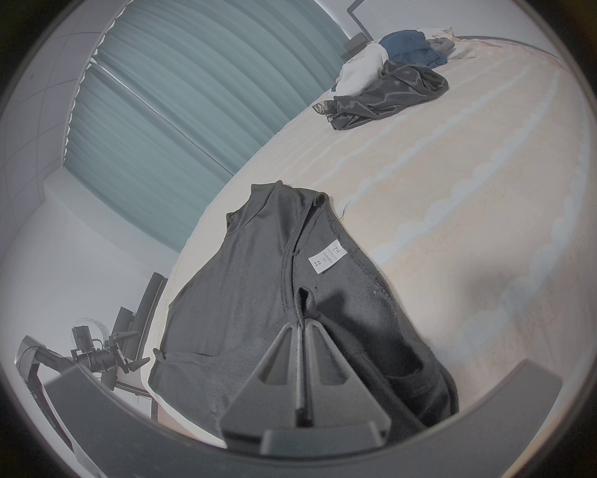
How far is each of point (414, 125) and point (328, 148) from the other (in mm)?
158

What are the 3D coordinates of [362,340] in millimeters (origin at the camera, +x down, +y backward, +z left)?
(60, -82, -38)

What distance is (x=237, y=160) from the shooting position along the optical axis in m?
1.46

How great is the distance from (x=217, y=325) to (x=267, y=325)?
0.11 m

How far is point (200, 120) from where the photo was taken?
114.5 centimetres

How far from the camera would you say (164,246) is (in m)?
2.12

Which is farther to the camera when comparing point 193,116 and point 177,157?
point 177,157

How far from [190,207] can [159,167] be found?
1.973 ft

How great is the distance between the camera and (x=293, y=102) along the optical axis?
1.17 metres

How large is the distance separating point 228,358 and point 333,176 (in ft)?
0.84

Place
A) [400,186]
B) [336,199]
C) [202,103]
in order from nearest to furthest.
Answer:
1. [400,186]
2. [336,199]
3. [202,103]

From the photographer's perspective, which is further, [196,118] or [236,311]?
[196,118]

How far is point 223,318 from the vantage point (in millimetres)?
199

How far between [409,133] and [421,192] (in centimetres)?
10.8

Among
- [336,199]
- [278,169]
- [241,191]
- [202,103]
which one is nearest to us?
[336,199]

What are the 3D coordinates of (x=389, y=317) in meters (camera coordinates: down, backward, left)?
(0.046, -0.083, -0.054)

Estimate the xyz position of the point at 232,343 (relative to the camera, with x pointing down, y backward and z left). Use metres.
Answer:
(0.113, -0.150, 0.071)

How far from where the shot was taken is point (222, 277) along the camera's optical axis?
268 mm

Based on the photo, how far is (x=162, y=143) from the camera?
119.6cm

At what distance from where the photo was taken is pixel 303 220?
7.50 inches

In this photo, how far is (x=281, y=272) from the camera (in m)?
0.17

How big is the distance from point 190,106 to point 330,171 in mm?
1714

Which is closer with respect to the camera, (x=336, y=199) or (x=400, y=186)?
(x=400, y=186)
